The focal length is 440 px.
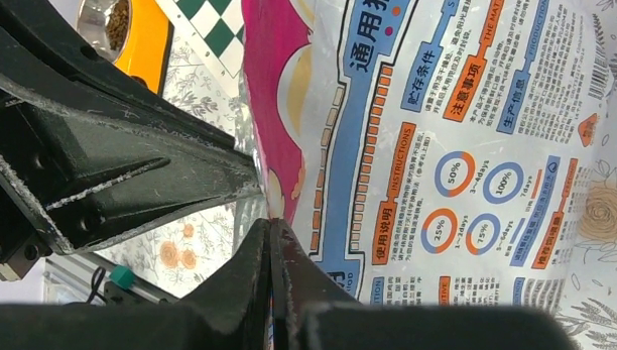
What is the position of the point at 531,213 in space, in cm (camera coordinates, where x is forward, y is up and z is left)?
(25.6, -2.2, -12.6)

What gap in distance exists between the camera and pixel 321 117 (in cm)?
17.5

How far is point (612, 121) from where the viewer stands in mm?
342

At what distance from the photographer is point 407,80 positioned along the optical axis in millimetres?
198

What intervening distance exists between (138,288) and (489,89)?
1.931 feet

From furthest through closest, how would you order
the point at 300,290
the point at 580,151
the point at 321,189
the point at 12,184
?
the point at 580,151 → the point at 321,189 → the point at 12,184 → the point at 300,290

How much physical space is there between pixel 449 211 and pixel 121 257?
1.926 ft

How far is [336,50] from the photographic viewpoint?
0.177m

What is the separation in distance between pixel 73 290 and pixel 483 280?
2.408 ft

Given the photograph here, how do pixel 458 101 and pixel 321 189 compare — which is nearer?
pixel 321 189

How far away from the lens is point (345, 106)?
183 mm

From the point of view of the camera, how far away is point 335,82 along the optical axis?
0.583 feet

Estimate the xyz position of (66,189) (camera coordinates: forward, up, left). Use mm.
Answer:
(156, -5, 91)

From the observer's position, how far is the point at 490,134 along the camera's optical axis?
0.227m

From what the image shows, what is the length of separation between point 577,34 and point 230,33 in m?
0.394

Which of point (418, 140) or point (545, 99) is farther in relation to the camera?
point (545, 99)

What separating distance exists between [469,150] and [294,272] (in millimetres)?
158

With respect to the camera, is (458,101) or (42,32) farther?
(458,101)

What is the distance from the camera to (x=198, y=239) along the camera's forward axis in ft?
1.897

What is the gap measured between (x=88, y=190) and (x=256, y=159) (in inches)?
2.51

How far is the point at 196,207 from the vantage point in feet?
0.540

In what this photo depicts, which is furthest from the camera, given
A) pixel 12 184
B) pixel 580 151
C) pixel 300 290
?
pixel 580 151

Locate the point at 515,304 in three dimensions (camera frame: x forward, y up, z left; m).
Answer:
(0.278, -0.080, -0.127)
